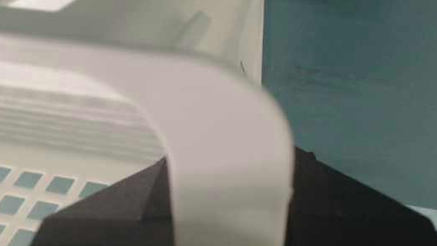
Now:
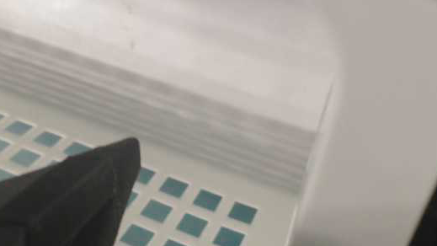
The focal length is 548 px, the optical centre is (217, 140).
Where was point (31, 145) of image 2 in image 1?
out of view
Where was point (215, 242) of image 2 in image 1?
hidden
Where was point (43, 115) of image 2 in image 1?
out of view
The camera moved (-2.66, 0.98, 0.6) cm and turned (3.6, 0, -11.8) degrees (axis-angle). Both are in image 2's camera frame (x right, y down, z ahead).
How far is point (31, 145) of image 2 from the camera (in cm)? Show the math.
Same point in image 1: out of view, so can't triangulate
Depth by eye ≈ 23.5 cm
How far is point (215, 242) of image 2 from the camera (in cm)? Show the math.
Same point in image 1: hidden, so can't triangulate
Depth by eye ≈ 20.8 cm
